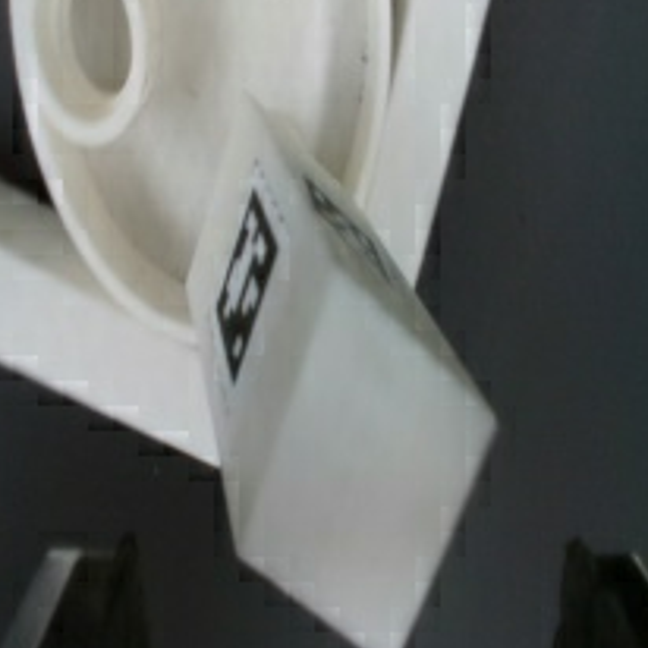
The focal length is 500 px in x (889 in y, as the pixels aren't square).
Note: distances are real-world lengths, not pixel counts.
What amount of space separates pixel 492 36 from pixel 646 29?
0.186ft

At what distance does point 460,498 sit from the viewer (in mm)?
94

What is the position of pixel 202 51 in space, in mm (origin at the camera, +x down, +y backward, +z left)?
(-48, -157, 38)

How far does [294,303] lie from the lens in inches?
3.58

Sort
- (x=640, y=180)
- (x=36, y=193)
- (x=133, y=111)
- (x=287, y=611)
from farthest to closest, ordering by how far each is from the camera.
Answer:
(x=287, y=611)
(x=640, y=180)
(x=36, y=193)
(x=133, y=111)

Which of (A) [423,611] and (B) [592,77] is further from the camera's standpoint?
(A) [423,611]

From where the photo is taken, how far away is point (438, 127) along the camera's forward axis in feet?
0.484

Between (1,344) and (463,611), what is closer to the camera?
(1,344)

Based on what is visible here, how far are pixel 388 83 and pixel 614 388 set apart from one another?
5.15 inches

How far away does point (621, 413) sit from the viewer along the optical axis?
210 millimetres

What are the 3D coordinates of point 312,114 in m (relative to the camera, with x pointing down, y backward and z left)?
(-0.039, -0.164, 0.004)

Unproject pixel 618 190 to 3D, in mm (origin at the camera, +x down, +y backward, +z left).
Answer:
(-28, -189, -111)

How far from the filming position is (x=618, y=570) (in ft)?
0.252

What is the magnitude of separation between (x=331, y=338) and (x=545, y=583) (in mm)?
183

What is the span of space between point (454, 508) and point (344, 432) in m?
0.024

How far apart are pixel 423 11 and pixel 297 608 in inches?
5.74

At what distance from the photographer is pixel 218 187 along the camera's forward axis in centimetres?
13.5

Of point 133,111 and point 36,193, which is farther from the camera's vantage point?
point 36,193

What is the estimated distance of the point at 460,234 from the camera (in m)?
0.186

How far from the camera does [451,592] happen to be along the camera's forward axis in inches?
8.69

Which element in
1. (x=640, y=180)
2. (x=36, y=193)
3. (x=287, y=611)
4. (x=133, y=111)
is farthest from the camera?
(x=287, y=611)

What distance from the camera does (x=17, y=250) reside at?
0.145m

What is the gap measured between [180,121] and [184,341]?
0.040 metres
